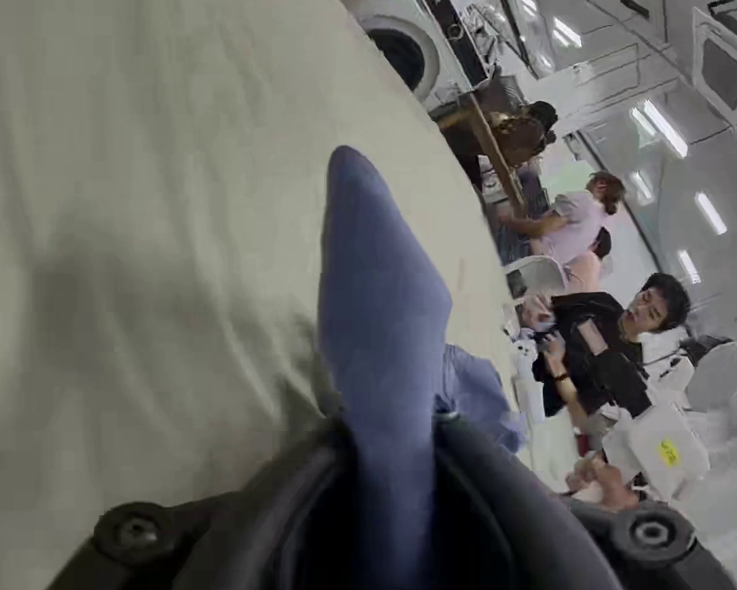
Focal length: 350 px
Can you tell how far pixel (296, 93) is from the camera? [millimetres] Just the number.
324

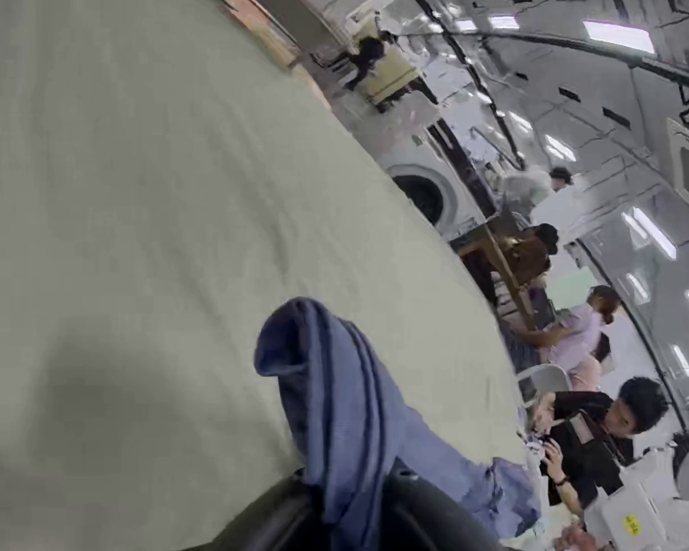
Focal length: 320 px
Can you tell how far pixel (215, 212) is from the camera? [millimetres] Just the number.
263

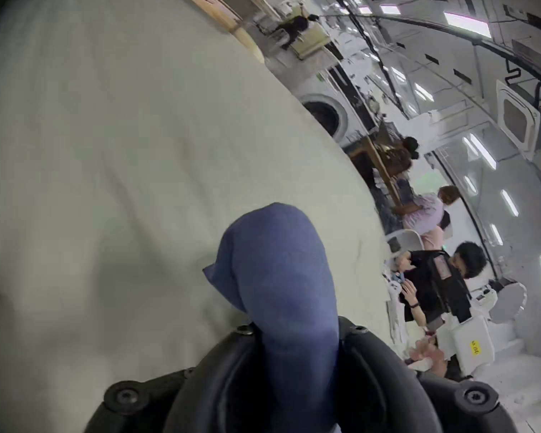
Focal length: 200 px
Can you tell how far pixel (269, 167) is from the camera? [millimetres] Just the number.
405

